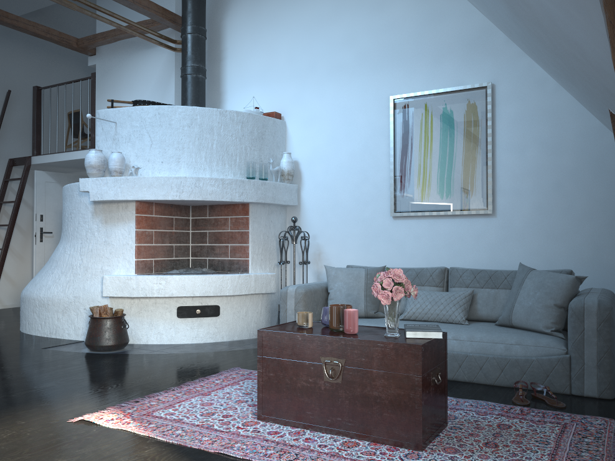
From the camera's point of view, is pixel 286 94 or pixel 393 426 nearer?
pixel 393 426

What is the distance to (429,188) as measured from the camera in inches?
206

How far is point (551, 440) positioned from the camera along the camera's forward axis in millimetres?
2654

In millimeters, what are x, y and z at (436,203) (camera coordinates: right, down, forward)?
(1208, -252, 5191)

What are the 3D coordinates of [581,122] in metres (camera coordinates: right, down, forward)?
(2.29, -0.91, 4.63)

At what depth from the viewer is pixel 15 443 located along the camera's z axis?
2632 millimetres

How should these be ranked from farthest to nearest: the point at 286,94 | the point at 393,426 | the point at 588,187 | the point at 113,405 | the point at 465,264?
the point at 286,94 > the point at 465,264 > the point at 588,187 > the point at 113,405 > the point at 393,426

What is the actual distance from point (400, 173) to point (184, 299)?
2.42 meters

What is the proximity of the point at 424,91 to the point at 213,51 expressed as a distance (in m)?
2.72

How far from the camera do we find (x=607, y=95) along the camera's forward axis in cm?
341

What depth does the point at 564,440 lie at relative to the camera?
2667 millimetres

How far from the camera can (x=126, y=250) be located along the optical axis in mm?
5350

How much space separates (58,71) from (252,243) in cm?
560

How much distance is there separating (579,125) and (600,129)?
0.54ft

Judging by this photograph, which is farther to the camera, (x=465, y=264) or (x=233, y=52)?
(x=233, y=52)

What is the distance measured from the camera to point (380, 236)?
18.0 feet

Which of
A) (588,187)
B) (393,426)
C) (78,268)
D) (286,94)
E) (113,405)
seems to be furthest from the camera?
(286,94)

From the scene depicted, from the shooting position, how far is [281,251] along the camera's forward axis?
217 inches

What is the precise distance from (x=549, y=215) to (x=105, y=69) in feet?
18.8

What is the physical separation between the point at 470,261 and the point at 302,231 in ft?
5.34

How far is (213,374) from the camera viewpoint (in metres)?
4.04

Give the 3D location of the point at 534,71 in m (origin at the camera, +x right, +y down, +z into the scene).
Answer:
(1.98, -1.39, 4.82)

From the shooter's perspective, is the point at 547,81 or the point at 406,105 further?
the point at 406,105
